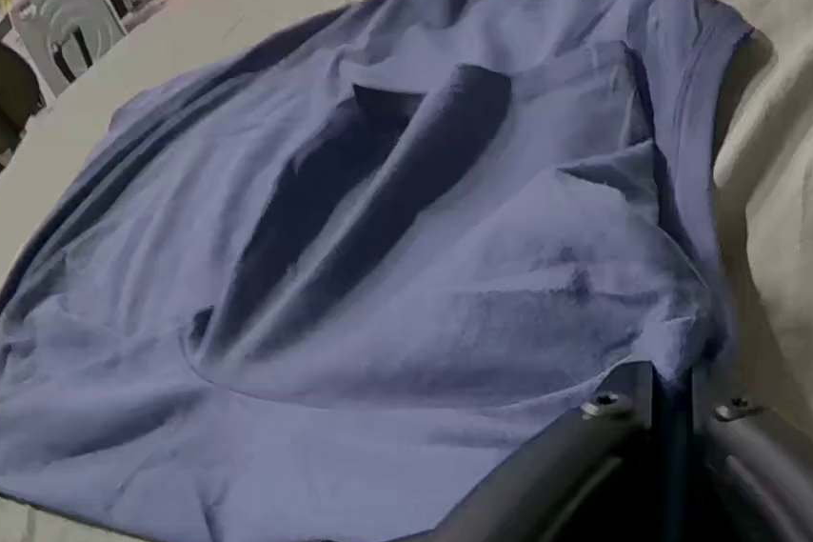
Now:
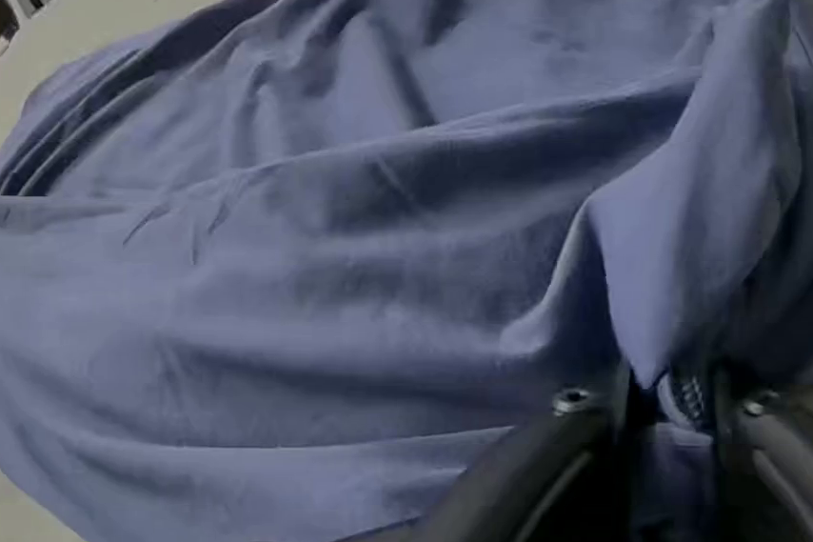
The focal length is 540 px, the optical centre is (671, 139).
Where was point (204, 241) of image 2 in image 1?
[313, 129]
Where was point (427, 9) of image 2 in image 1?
[446, 6]
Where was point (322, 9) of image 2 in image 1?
[376, 17]
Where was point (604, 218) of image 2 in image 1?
[534, 60]
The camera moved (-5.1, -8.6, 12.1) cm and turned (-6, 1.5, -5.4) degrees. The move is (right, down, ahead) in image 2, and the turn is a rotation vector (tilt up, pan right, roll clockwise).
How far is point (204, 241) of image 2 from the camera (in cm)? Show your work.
Same point in image 1: (313, 129)
Lens distortion: too large to triangulate
Depth ≈ 13.4 cm
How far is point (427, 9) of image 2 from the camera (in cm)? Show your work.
Same point in image 1: (446, 6)
Lens distortion: too large to triangulate
Depth ≈ 20.2 cm
